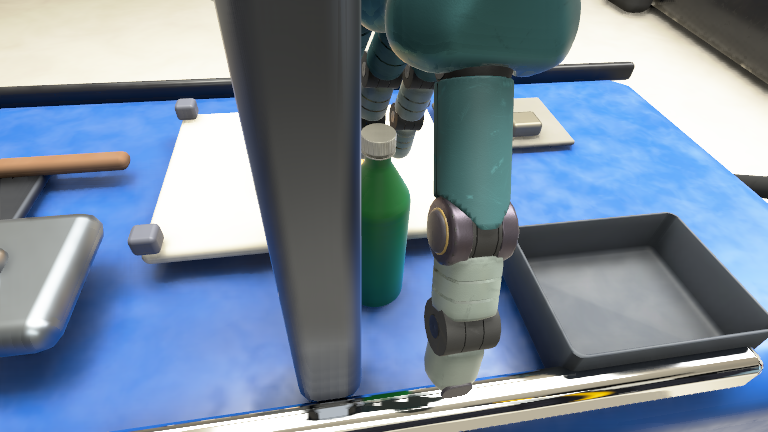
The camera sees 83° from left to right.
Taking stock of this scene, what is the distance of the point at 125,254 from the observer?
45.7 cm

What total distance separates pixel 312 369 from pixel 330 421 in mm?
40

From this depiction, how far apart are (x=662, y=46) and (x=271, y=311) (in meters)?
3.31

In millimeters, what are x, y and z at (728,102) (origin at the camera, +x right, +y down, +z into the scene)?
(1822, -600, 2311)

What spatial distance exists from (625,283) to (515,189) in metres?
0.17

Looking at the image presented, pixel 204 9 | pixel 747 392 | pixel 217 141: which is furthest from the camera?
pixel 204 9

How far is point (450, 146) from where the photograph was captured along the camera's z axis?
0.20 meters

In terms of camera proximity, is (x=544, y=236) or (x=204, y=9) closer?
(x=544, y=236)

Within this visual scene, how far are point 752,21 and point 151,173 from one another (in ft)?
10.17

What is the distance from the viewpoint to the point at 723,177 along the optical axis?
59.1cm

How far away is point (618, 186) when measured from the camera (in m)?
0.57

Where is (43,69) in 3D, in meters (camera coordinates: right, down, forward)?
(-1.800, -0.774, 2.310)

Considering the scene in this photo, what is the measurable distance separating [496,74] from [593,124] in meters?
0.56

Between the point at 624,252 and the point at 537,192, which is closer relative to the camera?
the point at 624,252

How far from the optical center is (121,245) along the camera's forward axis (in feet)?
1.53

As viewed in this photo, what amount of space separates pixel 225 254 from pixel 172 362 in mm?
106

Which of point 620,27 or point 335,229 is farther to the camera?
point 620,27

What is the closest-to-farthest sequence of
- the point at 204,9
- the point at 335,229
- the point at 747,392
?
the point at 335,229 < the point at 747,392 < the point at 204,9

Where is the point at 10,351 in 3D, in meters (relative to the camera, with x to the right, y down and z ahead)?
(-0.273, 0.099, 0.320)

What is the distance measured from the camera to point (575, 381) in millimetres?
330

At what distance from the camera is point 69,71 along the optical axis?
230.4cm

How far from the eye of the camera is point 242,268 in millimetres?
449

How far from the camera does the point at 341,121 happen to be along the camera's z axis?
0.563ft
